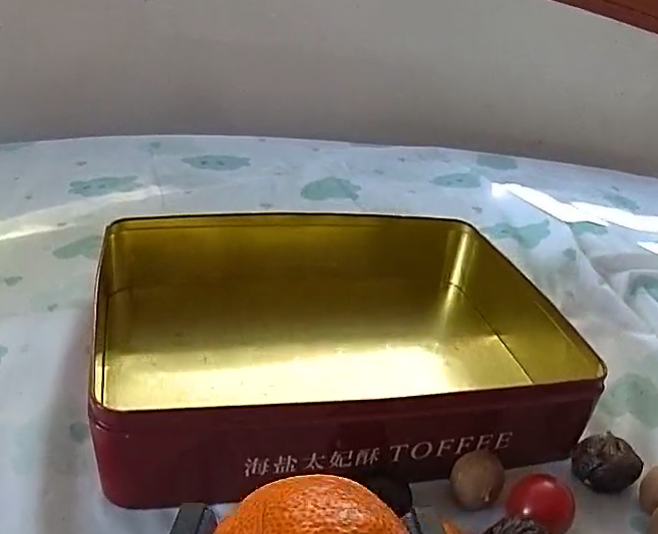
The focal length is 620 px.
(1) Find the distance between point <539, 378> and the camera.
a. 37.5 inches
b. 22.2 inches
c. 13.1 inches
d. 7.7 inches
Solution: c. 13.1 inches
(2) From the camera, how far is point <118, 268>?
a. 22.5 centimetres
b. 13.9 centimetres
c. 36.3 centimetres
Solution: c. 36.3 centimetres
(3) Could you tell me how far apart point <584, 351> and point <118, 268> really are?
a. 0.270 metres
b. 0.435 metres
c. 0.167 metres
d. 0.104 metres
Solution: a. 0.270 metres
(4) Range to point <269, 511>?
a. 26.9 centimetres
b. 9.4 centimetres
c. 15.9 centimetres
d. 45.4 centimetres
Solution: b. 9.4 centimetres
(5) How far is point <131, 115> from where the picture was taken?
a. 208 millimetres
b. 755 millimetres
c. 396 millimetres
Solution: b. 755 millimetres
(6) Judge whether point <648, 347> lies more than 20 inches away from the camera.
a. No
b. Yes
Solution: a. No
